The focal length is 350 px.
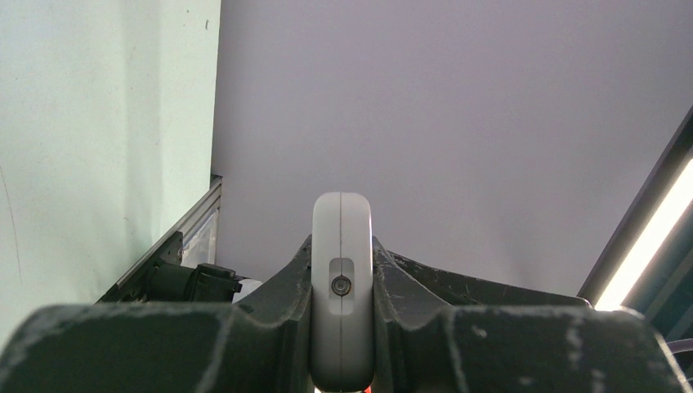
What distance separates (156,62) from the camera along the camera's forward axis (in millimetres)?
436

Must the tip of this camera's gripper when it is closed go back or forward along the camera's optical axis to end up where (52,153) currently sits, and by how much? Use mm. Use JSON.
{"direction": "forward", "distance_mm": 154}

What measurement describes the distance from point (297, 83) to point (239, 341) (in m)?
0.712

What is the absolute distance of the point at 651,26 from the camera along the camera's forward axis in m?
0.641

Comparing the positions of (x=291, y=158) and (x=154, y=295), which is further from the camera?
(x=291, y=158)

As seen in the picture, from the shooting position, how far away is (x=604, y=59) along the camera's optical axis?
26.22 inches

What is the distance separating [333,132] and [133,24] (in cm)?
42.1

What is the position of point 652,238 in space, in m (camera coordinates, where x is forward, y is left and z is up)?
(1.887, -1.646, -0.225)

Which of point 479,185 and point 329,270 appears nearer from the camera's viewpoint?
point 329,270

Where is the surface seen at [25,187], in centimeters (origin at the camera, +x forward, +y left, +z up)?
(28.3, 26.3, 0.7)

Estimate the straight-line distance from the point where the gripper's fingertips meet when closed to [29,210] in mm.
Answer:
302

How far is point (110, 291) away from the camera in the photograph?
435 mm

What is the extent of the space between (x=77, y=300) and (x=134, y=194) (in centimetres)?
13.7

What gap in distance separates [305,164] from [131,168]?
15.22 inches

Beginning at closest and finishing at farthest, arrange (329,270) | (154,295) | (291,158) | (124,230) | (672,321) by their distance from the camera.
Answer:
1. (329,270)
2. (124,230)
3. (154,295)
4. (291,158)
5. (672,321)

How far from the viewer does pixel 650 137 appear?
2.369 feet

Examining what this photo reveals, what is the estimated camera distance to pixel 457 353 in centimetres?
3.6

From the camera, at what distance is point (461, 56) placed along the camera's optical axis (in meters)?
0.675

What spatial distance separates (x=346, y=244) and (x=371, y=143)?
2.187ft

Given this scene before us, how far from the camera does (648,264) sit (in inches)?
73.93

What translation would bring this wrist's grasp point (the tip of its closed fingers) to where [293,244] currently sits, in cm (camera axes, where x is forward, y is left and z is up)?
(71.0, 13.3, -9.6)

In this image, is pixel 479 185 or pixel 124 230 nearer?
pixel 124 230

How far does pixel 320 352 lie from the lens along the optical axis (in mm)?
89

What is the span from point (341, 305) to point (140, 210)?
18.74 inches

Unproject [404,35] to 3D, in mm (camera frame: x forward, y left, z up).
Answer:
(664, -104, 306)

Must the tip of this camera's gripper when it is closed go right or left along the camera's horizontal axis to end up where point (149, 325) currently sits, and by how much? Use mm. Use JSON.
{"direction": "left", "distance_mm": 17}

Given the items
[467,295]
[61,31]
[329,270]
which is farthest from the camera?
[61,31]
